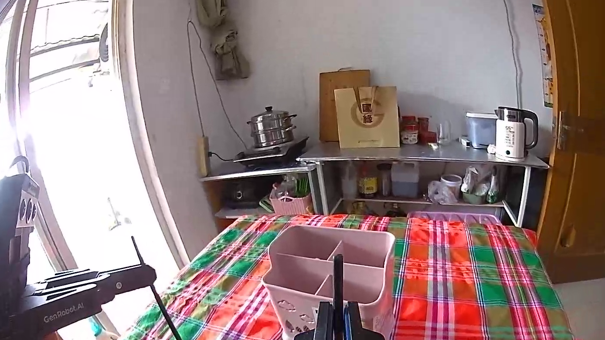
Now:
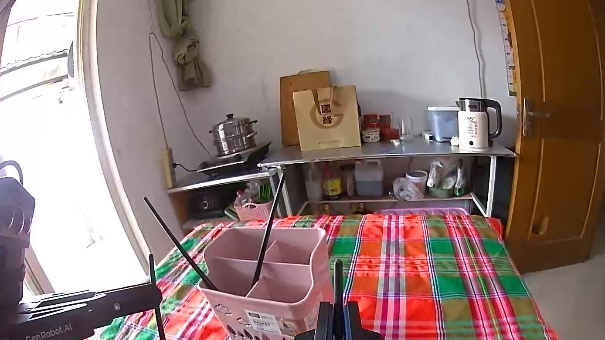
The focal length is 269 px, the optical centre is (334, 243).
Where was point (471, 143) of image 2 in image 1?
[508, 152]
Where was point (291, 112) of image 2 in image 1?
[330, 109]
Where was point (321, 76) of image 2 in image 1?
[362, 74]
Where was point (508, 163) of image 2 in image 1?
[541, 174]
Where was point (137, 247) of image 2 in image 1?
[167, 232]
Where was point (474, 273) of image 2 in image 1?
[514, 283]
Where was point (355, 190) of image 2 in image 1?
[391, 190]
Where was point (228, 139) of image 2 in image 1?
[266, 131]
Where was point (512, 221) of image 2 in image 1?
[541, 232]
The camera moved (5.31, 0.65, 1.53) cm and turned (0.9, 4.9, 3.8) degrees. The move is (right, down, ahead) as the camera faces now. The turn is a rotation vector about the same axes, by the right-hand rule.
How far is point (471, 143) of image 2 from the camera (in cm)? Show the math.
Same point in image 1: (508, 152)
Lens distortion: too large to triangulate
Depth by eye ≈ 99.6 cm
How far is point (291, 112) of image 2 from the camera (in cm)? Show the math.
Same point in image 1: (330, 109)
Lens distortion: too large to triangulate
Depth by eye ≈ 144.2 cm
